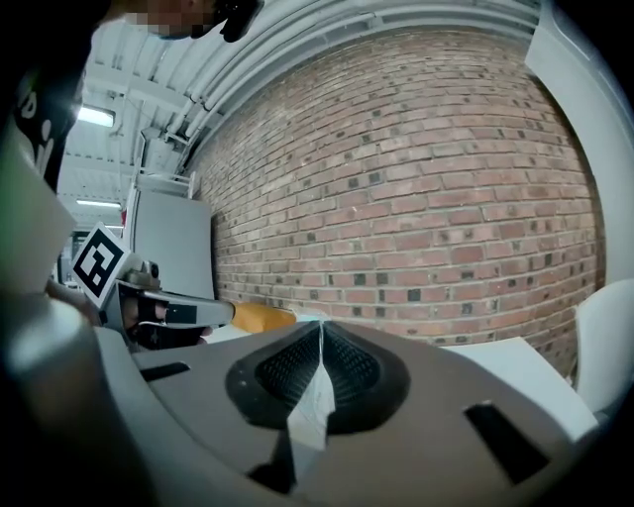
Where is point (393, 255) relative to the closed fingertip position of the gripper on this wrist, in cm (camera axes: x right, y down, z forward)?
(23.8, -2.9, 34.5)

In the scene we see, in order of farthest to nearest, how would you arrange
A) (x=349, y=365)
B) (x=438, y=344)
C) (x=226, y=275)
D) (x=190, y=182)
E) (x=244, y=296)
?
(x=190, y=182) > (x=226, y=275) > (x=244, y=296) > (x=438, y=344) > (x=349, y=365)

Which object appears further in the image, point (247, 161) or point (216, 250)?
point (216, 250)

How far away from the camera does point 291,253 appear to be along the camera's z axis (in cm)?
64.3

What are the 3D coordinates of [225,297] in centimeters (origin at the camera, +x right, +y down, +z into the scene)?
(-68.7, 34.9, 92.7)

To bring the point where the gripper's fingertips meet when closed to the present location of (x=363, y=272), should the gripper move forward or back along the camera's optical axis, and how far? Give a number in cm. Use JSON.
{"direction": "forward", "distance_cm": 39.3}

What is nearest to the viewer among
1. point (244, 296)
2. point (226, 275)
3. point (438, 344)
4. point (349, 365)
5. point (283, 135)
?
point (349, 365)

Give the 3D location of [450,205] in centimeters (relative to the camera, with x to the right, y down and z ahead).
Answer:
(39.6, -13.3, 36.7)

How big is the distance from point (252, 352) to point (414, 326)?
0.529 meters

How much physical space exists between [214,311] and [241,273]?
787mm

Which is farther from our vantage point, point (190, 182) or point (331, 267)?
point (190, 182)

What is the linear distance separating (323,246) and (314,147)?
44.7cm

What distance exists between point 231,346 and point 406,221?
506 millimetres

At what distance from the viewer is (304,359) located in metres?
0.084

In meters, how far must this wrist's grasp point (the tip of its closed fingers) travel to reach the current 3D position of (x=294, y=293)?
0.560

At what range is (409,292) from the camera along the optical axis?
426 millimetres

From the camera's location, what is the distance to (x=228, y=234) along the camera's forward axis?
0.900 meters

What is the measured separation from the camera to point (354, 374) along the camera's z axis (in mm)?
67

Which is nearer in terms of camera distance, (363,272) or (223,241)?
(363,272)

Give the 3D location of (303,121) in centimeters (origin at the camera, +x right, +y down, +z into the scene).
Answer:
(-9.3, -65.3, 62.5)

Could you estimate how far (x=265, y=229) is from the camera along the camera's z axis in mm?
721

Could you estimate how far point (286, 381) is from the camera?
0.220 ft

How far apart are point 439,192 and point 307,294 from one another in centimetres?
60.7

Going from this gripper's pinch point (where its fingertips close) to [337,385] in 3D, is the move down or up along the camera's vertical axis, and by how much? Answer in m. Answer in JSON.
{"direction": "down", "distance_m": 0.040}

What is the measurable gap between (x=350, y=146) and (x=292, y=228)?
41.5 cm

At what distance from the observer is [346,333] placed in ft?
0.284

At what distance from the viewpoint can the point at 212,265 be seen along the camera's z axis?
1.021 metres
